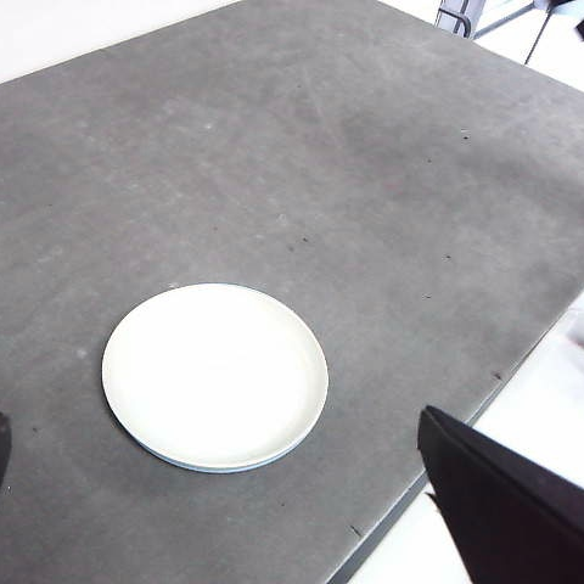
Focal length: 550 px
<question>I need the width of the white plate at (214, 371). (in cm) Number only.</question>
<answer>20.8</answer>
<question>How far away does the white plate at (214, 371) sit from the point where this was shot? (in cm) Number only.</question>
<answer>52.1</answer>
